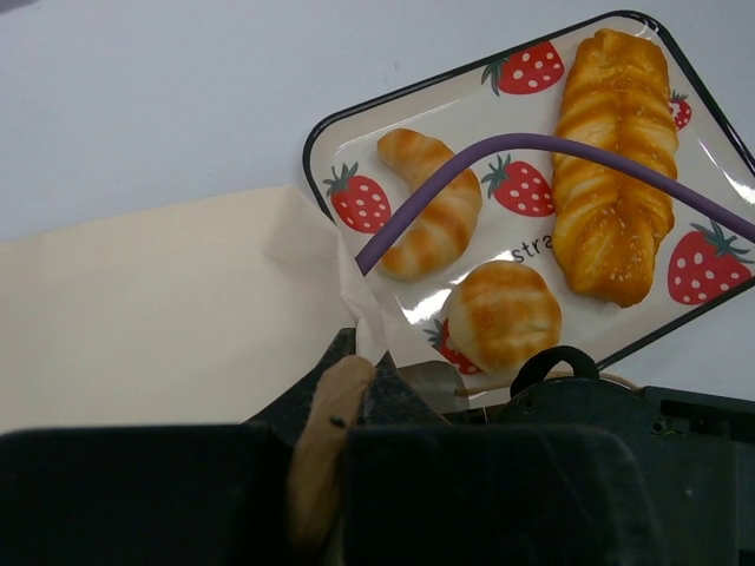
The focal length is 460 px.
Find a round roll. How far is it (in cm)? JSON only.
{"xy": [501, 316], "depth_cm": 30.3}
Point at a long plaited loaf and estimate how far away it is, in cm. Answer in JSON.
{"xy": [614, 222], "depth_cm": 33.9}
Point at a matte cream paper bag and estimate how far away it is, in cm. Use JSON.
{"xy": [153, 307], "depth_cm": 30.3}
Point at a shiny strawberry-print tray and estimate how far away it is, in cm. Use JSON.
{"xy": [325, 136], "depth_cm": 36.1}
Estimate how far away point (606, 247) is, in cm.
33.1
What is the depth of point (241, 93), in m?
0.374
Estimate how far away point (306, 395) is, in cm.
9.2
